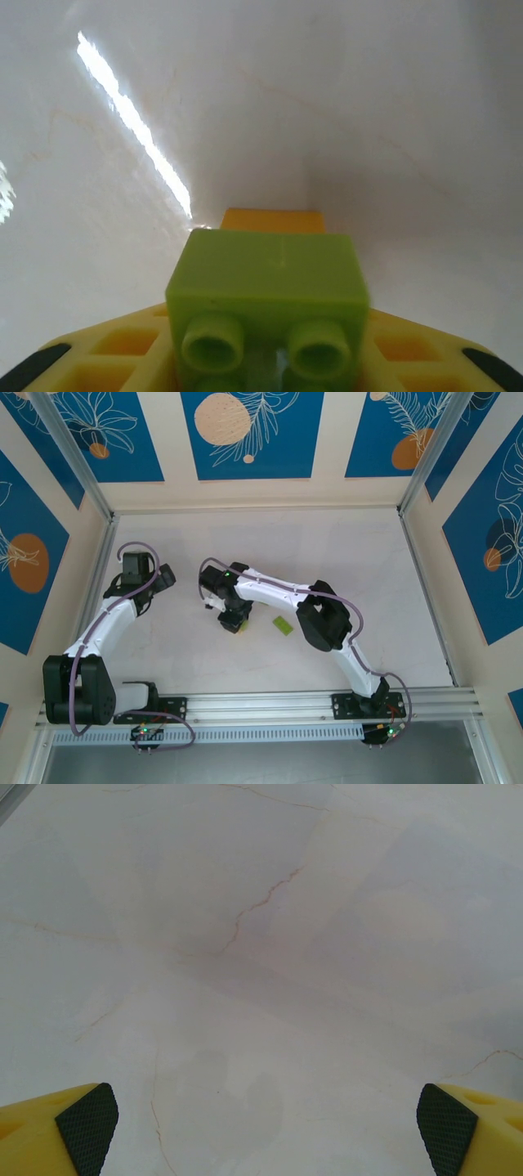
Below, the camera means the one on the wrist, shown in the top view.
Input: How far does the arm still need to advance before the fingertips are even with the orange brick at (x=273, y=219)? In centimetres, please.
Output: 1.9
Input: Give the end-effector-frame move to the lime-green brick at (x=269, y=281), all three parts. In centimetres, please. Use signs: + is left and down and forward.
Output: (-0.1, -3.3, -2.4)
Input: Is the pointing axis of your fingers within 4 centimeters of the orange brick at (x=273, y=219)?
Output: yes
